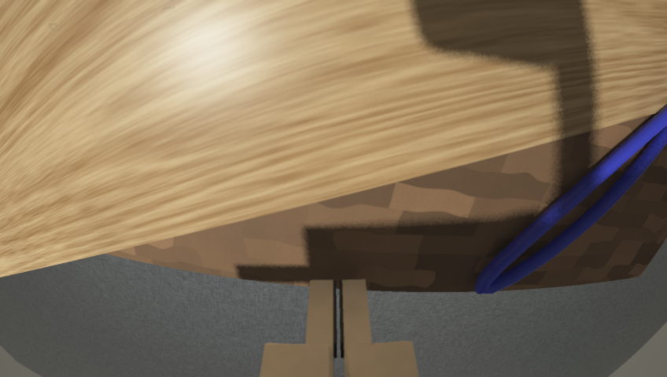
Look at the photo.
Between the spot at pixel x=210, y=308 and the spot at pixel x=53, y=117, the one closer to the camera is the spot at pixel x=53, y=117.
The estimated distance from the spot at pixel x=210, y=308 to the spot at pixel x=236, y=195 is 131.8 cm.
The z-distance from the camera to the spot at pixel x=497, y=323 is 131.4 cm.
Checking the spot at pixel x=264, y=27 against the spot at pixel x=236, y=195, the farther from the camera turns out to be the spot at pixel x=236, y=195.
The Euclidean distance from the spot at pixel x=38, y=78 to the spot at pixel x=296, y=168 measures 9.5 cm.
